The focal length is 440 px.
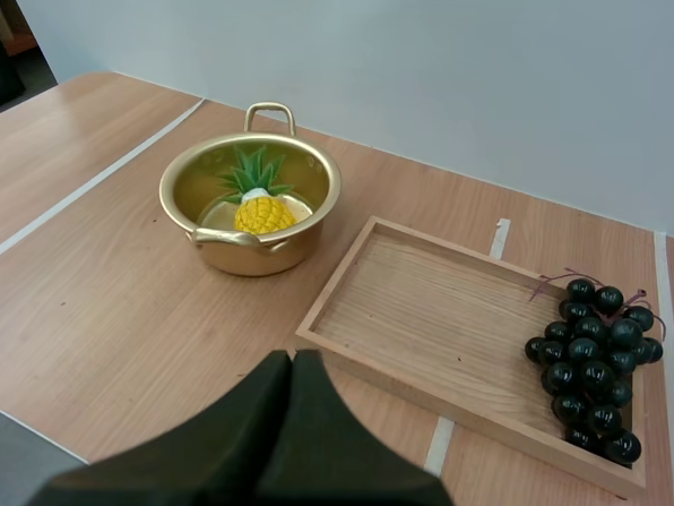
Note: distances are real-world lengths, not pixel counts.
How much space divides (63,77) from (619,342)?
88.4 centimetres

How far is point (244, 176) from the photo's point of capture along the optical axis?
1.423ft

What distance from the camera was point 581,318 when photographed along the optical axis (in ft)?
1.129

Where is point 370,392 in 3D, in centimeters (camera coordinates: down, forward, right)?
(10.9, 34.4, 2.6)

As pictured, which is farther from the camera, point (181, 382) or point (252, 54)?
point (252, 54)

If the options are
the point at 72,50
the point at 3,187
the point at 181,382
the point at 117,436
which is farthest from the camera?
the point at 72,50

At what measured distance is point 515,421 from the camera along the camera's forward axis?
307 mm

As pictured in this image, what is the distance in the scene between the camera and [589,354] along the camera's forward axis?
304mm

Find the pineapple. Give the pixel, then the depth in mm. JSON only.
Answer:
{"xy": [260, 207], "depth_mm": 405}

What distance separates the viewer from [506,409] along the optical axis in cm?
32.9

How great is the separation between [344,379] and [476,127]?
1.059 feet

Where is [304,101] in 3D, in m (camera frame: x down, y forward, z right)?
(-0.199, 0.574, -0.042)

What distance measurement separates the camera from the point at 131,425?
32.1 centimetres

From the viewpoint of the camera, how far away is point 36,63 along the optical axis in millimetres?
2227

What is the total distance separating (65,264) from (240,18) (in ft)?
1.142

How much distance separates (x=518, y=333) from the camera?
376mm

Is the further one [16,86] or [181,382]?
[16,86]

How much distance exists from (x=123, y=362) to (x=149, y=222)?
167 millimetres
